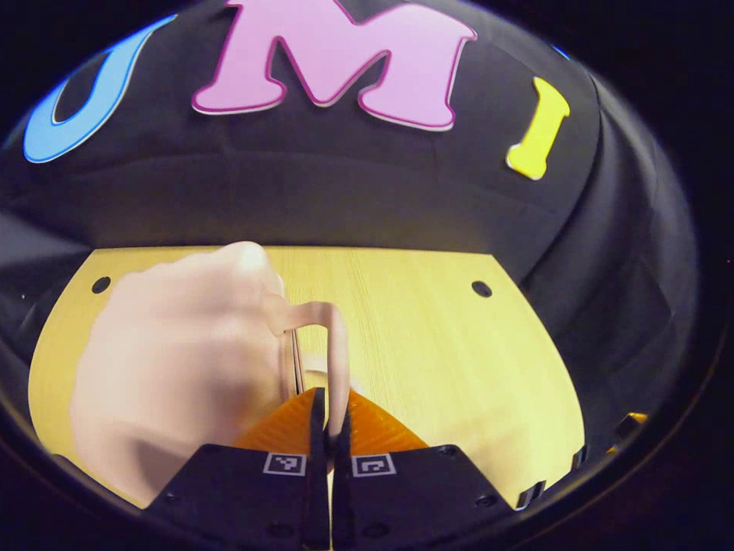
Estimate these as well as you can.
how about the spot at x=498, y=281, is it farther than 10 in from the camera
yes
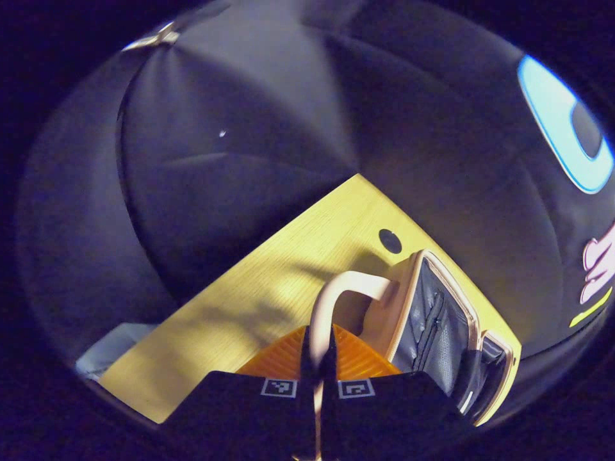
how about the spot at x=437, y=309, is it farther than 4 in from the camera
yes
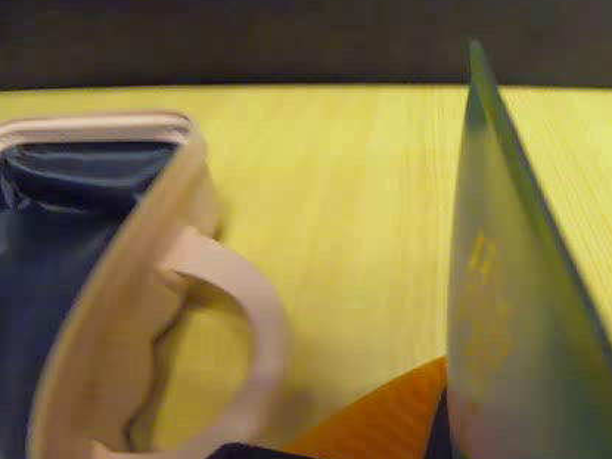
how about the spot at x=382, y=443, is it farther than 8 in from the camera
no
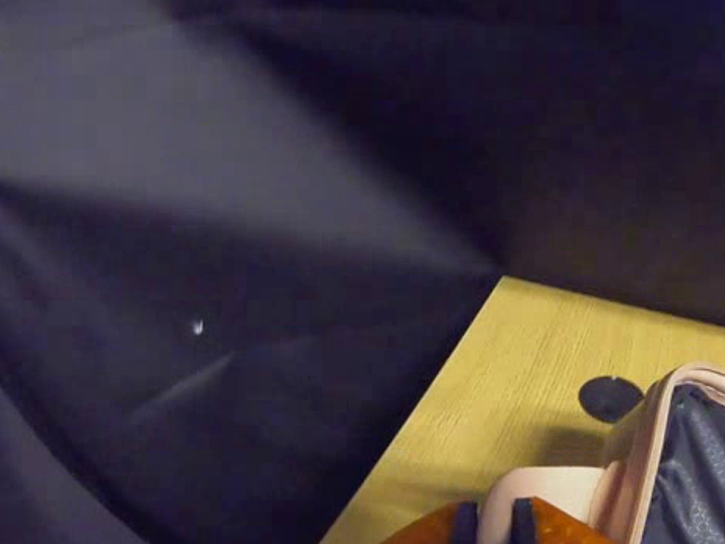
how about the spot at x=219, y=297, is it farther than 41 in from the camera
no
